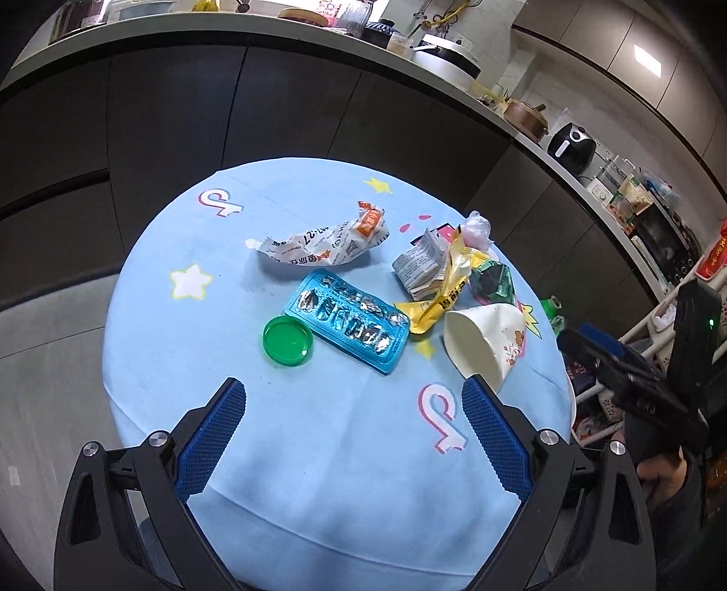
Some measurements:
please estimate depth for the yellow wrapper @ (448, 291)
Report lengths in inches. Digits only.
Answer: 9.5
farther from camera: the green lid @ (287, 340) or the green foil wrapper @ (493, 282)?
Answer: green foil wrapper
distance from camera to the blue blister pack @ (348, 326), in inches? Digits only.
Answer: 8.6
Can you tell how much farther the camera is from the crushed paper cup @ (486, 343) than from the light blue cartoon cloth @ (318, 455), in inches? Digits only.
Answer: 2.3
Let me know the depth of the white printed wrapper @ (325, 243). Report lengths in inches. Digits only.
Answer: 9.9
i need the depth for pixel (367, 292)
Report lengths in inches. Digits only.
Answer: 10.4
